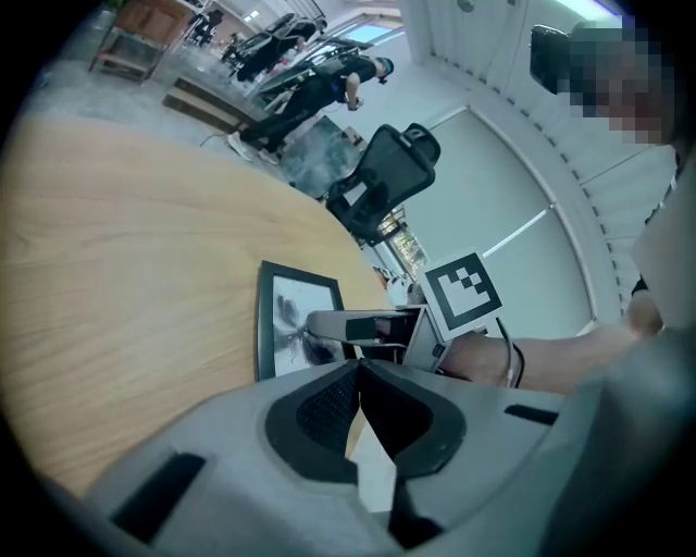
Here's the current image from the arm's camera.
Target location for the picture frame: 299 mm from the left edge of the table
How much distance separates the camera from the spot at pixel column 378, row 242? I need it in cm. 128.5
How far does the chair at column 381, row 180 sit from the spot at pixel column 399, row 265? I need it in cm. 110.6
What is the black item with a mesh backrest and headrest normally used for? Sitting on
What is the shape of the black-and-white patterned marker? The marker is square.
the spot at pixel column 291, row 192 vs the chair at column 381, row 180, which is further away chair at column 381, row 180
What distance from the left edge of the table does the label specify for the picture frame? 299 mm
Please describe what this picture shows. A gripper is positioned over a wooden table near a black-framed picture, while people and furniture are visible in the room beyond.
